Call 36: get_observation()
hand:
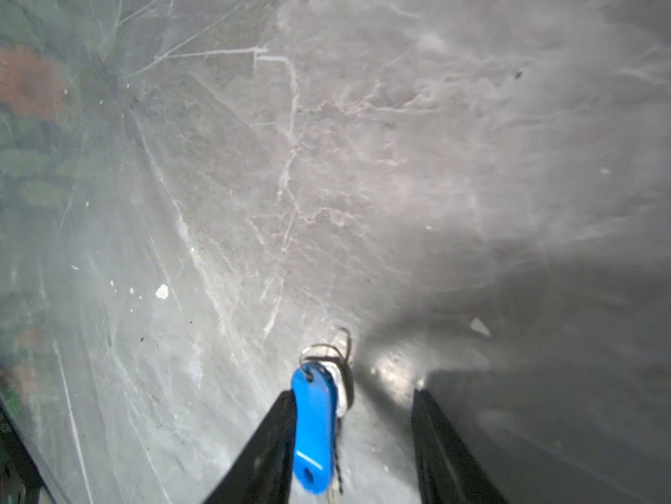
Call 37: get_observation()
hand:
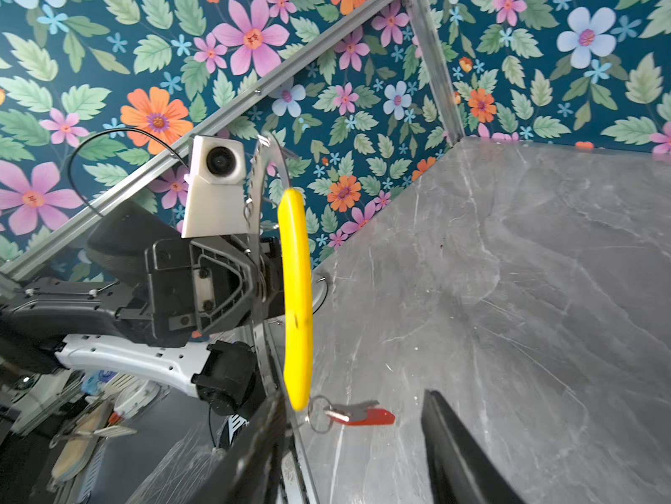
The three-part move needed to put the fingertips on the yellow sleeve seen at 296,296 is 1.9 cm to the left, 2.5 cm up and 2.2 cm forward.
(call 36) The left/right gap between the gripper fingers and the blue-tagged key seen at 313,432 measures 1.5 cm to the left.
